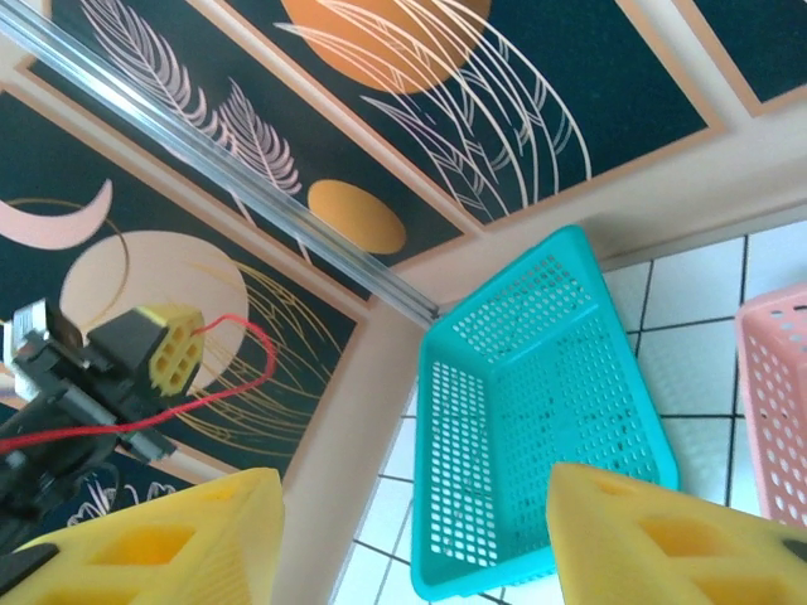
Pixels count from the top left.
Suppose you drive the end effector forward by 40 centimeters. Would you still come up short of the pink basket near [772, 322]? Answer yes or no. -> No.
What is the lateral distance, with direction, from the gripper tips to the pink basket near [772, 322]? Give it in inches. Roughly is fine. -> Right 11 inches.
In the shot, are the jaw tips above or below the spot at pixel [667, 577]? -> Above.
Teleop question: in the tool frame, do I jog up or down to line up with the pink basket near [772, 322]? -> Down.
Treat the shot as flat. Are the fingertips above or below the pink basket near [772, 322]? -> Below.
